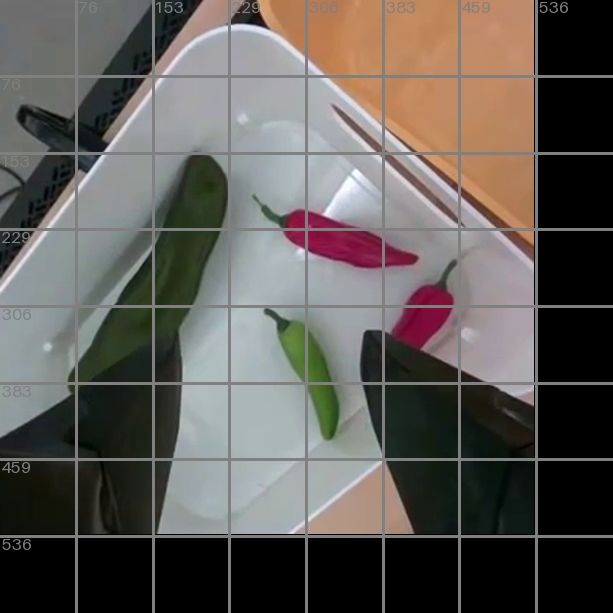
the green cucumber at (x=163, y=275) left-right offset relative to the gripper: 4 cm left
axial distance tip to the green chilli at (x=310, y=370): 9 cm
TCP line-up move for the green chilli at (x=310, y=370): 3 cm right / 6 cm down
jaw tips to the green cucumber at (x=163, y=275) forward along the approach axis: 9 cm
